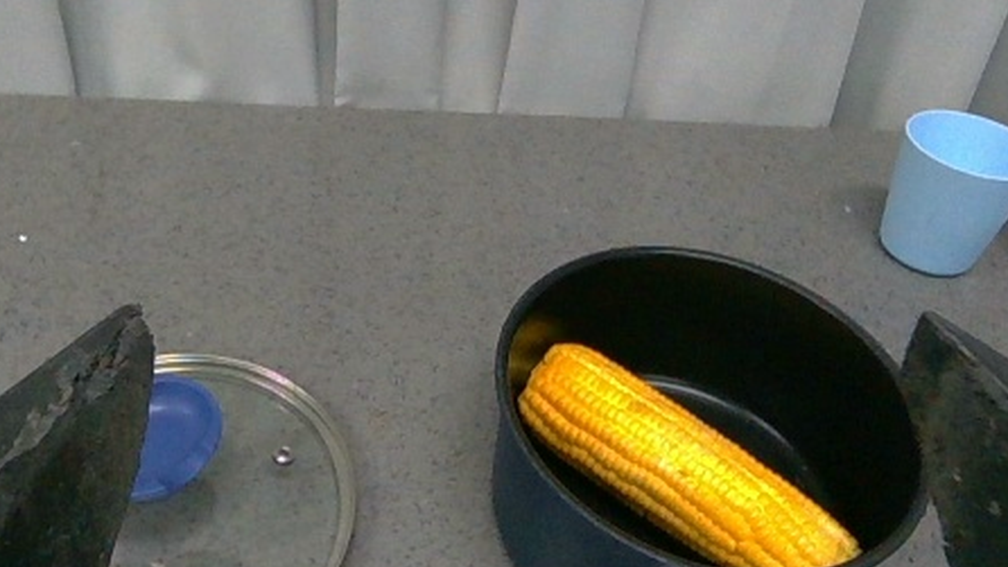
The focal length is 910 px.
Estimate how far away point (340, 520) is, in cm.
39.1
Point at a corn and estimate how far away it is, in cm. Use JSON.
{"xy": [602, 419], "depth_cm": 37.3}
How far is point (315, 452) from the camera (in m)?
0.423
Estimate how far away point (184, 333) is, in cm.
48.3
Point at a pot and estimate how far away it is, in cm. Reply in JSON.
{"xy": [726, 335], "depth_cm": 43.8}
